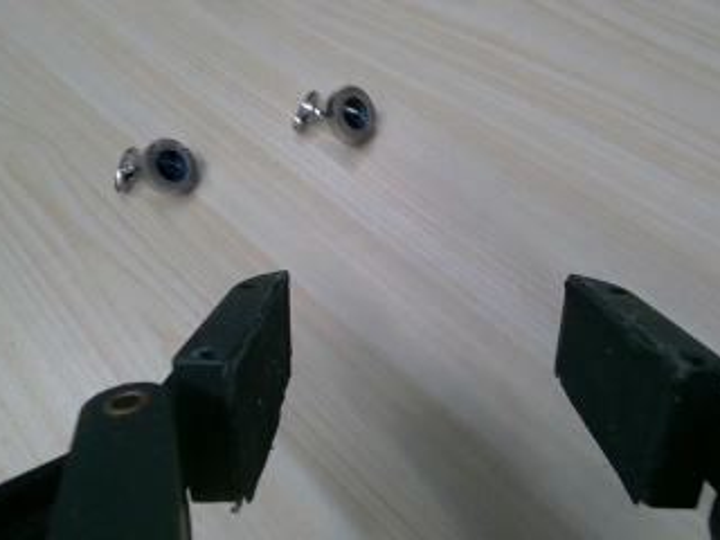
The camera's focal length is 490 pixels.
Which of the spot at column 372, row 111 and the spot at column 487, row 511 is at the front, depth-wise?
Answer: The spot at column 487, row 511.
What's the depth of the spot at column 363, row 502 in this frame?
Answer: Roughly 4.9 inches.
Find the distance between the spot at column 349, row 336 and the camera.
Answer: Roughly 5.6 inches.
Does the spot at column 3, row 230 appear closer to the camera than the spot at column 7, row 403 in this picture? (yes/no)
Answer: No.
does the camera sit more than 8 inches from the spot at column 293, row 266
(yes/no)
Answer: No.
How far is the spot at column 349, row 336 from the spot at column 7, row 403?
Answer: Roughly 4.1 inches.
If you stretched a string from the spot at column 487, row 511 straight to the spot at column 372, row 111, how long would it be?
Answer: Roughly 5.0 inches.
